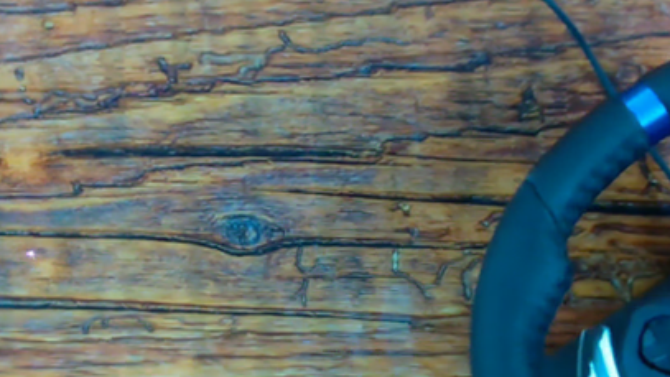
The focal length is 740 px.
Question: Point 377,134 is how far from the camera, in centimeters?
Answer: 43.3 cm

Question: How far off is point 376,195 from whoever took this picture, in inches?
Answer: 17.2 in

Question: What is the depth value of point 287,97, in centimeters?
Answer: 43.2 cm

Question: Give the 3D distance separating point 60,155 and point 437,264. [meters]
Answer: 0.234 m

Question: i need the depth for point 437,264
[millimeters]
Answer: 441 mm

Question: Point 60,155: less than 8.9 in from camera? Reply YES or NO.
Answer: NO

